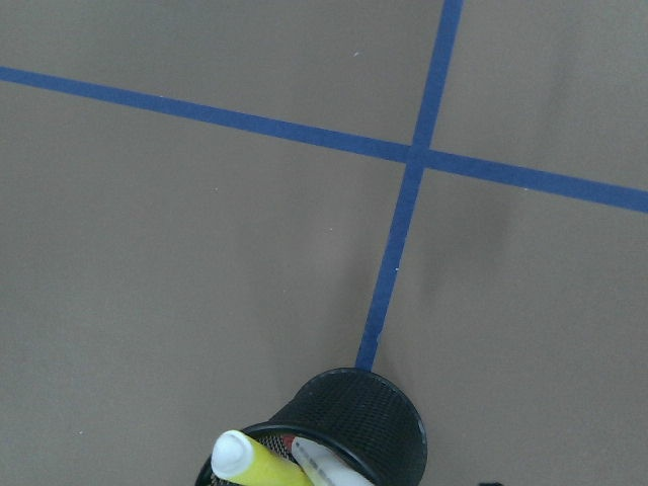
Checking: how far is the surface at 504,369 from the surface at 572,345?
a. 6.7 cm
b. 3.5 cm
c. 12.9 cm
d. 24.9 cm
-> b.
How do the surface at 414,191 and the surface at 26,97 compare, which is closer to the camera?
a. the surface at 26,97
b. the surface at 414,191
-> b.
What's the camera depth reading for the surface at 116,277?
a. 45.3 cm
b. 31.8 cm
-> b.
